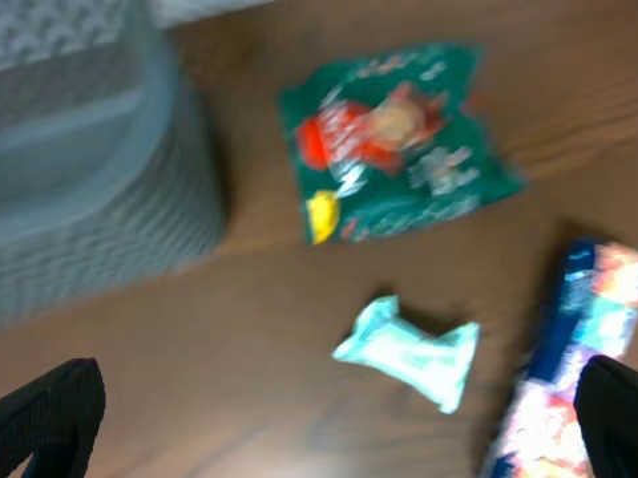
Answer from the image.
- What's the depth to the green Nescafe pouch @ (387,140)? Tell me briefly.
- 17.7 in from the camera.
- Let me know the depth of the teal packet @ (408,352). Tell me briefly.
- It's 16.2 in away.
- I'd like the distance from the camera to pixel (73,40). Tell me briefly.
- Estimated at 18.2 in.
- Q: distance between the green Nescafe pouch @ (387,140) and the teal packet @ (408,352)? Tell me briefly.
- approx 8.5 in
